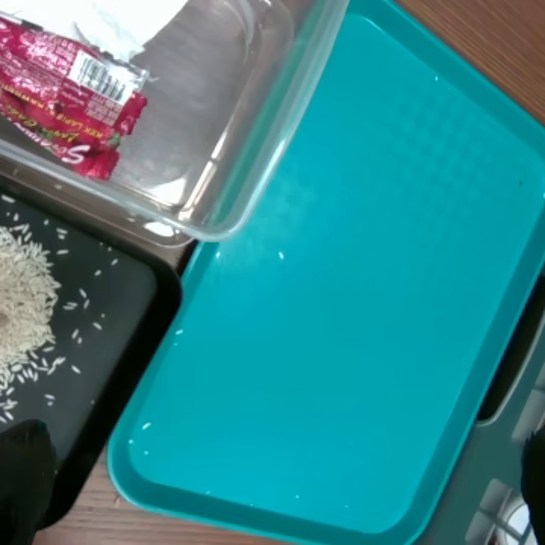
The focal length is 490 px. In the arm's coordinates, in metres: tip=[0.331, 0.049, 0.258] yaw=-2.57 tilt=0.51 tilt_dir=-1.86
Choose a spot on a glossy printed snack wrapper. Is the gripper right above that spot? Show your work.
Glossy printed snack wrapper: pixel (32, 76)
Going straight down, the gripper lands at: (139, 275)
Offset right in the picture ≈ -0.056 m
Offset up in the picture ≈ 0.116 m
Picture right, in the arm's axes = (cos(yaw), sin(yaw)) = (cos(-2.57), sin(-2.57)) = (-0.841, -0.541)
Picture up, in the arm's axes = (-sin(yaw), cos(yaw)) = (0.541, -0.841)
Move = offset right × picture right + offset up × picture up = -0.056 × (-0.841, -0.541) + 0.116 × (0.541, -0.841) = (0.110, -0.067) m
New position = tip + move = (0.331, 0.049) + (0.110, -0.067) = (0.441, -0.018) m
Distance to move = √(0.110² + (-0.067)²) = 0.129 m
Lined up (within 0.02 m)? 0.129 ≥ 0.02, so no
